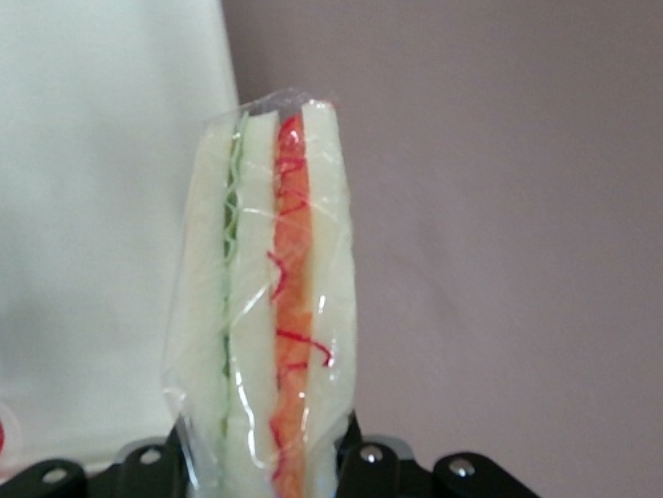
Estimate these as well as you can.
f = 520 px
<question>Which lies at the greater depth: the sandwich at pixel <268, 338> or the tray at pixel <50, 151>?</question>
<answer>It's the tray.</answer>
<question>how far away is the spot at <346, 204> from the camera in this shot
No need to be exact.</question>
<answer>About 0.15 m.</answer>
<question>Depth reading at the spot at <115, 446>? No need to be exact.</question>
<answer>The spot at <115, 446> sits about 0.35 m away.</answer>
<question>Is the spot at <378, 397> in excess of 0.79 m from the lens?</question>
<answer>No</answer>
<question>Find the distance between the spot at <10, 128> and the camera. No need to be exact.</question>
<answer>The depth is 0.33 m.</answer>
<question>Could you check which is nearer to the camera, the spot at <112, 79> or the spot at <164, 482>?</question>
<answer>The closer one is the spot at <164, 482>.</answer>
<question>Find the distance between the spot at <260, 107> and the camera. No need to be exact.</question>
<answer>Around 0.33 m.</answer>
